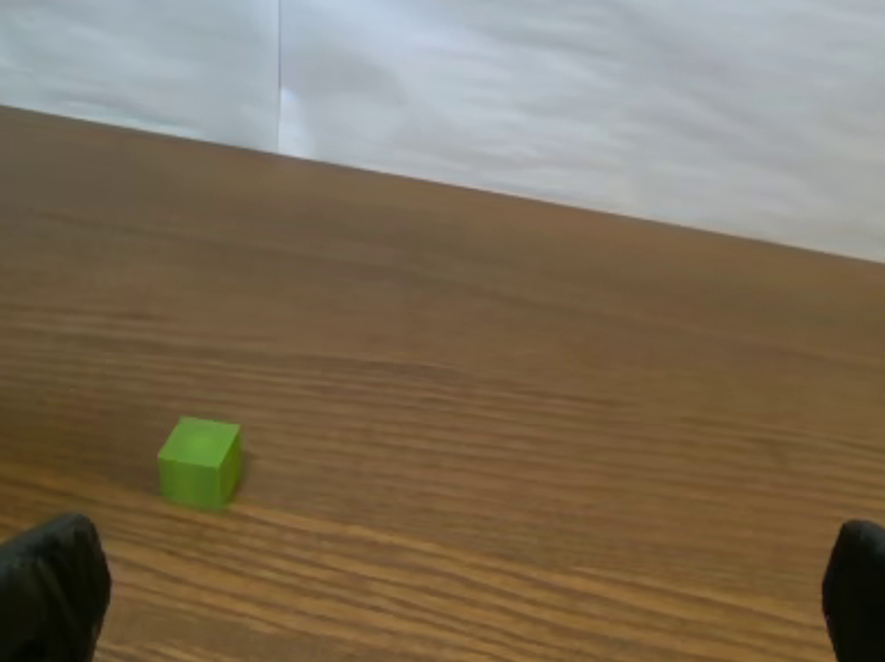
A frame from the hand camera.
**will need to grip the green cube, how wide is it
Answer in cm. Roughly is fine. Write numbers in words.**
Three centimetres.

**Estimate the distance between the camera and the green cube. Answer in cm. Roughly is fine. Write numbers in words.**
Thirty centimetres.

